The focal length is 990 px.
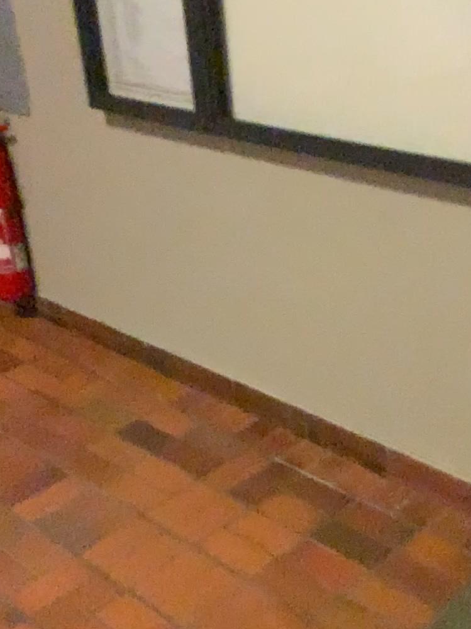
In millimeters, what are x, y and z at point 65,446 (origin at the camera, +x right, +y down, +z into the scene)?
(-498, 388, 2948)

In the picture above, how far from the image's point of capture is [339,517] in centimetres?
252

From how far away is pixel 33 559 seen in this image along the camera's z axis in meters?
2.48

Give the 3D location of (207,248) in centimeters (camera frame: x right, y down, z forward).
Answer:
(-8, -19, 291)

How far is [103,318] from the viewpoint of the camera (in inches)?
137

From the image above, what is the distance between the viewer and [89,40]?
2.96 metres

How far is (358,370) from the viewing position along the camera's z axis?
103 inches

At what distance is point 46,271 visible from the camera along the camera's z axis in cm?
369

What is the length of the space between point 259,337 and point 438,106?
39.0 inches

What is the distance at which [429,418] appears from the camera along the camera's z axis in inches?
97.1

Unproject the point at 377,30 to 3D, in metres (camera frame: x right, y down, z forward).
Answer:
(0.31, -0.62, 2.17)

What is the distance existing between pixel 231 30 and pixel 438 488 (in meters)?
1.28

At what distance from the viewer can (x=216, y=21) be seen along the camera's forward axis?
8.22ft

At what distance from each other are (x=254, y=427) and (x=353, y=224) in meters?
0.78

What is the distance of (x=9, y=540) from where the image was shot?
2557 mm
